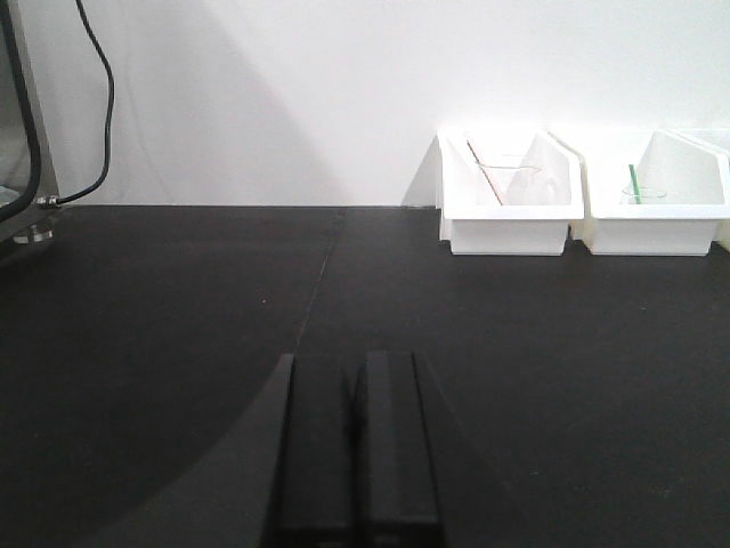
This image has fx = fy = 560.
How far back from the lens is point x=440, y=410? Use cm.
9.5
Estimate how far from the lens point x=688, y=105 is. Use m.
0.803
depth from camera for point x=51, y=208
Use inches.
30.4
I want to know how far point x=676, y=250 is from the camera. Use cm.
66.1
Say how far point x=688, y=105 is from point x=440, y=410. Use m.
0.875
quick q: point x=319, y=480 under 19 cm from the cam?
Yes
